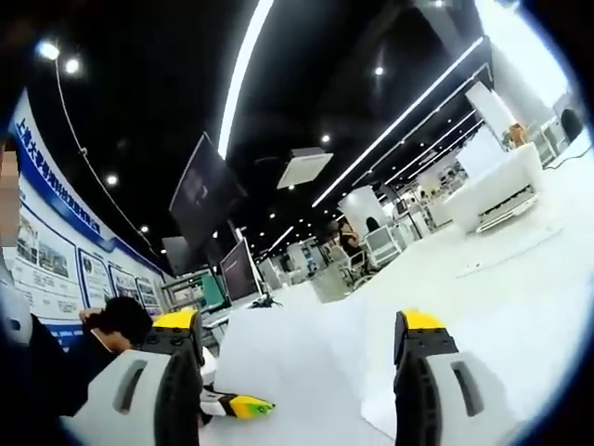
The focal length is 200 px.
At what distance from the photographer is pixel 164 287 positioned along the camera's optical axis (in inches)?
152.09

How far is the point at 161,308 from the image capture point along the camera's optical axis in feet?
10.744

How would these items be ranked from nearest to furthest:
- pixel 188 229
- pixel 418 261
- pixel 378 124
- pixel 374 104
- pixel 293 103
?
pixel 418 261, pixel 188 229, pixel 293 103, pixel 374 104, pixel 378 124

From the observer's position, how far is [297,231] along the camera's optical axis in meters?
5.214

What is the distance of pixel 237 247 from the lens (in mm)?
825

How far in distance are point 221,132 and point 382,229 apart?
2.610 meters

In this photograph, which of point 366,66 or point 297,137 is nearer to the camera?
point 366,66

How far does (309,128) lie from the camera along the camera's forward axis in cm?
301.7

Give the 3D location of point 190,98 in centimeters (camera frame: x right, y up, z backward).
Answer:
(-118.5, 140.0, -158.9)

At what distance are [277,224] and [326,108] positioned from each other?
3217 mm

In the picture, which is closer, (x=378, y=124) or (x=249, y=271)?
(x=249, y=271)

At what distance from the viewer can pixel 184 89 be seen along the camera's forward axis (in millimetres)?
1435

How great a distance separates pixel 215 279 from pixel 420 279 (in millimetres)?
1498

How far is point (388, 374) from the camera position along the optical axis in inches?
7.13

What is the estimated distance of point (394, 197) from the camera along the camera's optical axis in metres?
3.540

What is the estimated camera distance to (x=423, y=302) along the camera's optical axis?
32.6 centimetres

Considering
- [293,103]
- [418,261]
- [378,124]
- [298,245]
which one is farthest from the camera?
[298,245]

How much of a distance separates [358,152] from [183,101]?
3.939 metres

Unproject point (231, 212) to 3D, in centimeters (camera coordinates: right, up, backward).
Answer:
(-27.5, 5.4, -78.1)

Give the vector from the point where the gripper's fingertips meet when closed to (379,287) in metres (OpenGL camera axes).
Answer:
(0.273, -0.162, -0.489)

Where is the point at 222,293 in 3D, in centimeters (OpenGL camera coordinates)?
(-62.5, -56.1, -146.8)

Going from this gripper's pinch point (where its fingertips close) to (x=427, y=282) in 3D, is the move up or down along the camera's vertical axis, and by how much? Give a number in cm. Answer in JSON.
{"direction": "down", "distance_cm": 9.1}

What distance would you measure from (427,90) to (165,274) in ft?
26.552

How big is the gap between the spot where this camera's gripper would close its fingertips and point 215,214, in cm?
78.6

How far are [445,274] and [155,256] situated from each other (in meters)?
5.845

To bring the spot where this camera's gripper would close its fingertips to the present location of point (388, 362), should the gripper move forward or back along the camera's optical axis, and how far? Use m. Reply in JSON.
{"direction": "forward", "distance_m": 0.081}
